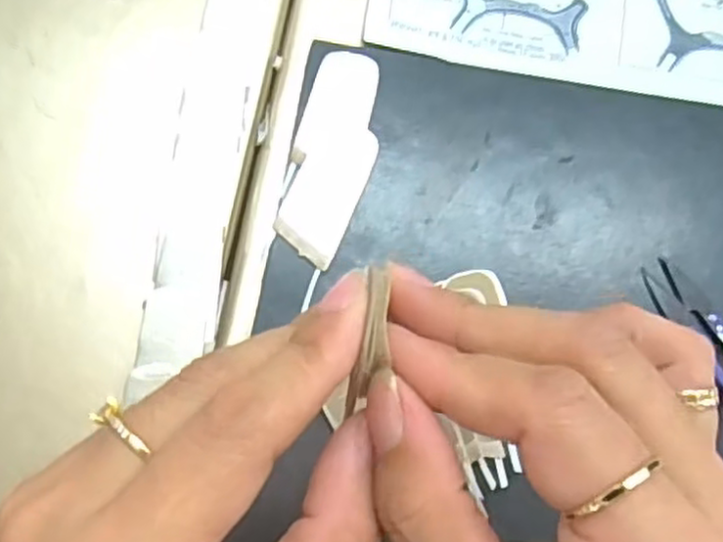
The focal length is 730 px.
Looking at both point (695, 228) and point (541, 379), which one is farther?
point (695, 228)

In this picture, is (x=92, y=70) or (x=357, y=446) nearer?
(x=357, y=446)

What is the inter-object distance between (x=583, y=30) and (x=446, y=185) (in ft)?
0.41

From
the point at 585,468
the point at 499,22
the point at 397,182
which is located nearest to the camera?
the point at 585,468

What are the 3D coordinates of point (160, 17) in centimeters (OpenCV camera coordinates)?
(-10.6, -13.4, 38.7)

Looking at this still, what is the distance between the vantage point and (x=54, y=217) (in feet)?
1.18

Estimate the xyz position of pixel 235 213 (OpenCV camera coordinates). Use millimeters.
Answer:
(-65, -29, 374)

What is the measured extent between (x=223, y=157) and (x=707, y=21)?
27.0cm

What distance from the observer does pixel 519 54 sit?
40.3 centimetres

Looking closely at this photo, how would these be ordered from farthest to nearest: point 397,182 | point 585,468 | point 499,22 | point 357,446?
point 499,22, point 397,182, point 357,446, point 585,468

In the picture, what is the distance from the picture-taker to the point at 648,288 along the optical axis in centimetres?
35.6

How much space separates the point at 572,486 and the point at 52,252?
298mm

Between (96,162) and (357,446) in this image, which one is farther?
(96,162)

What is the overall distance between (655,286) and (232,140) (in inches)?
8.63

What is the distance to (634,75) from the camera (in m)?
0.40

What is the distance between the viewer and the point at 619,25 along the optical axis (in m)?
0.41

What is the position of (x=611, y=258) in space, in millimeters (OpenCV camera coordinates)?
(119, -6, 359)

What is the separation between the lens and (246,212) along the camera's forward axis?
379 millimetres

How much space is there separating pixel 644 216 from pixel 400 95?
0.13 meters

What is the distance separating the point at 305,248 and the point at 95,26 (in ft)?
0.55

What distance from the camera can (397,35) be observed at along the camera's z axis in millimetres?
392

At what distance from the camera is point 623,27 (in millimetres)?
410

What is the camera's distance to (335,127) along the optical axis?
0.36 meters
